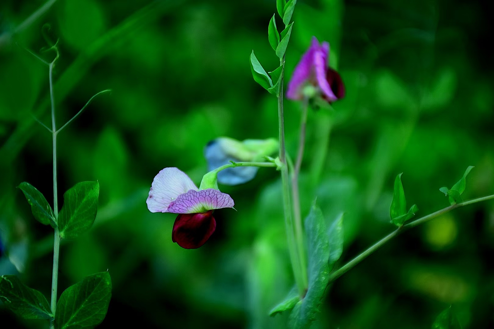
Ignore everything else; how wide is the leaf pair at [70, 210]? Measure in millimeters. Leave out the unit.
23
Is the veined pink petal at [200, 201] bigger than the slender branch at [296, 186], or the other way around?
slender branch
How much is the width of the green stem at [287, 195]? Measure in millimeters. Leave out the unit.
2
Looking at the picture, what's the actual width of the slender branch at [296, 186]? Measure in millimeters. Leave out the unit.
2
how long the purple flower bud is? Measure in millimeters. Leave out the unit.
27
